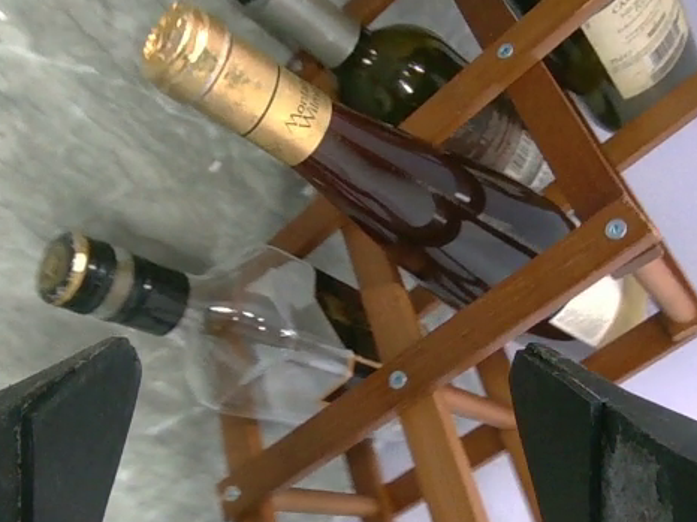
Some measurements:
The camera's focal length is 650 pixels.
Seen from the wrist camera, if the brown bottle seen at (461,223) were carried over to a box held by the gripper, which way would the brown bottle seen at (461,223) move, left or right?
Left.
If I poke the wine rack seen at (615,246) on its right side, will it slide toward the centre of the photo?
Yes.
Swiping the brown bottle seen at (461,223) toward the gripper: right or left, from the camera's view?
Left.
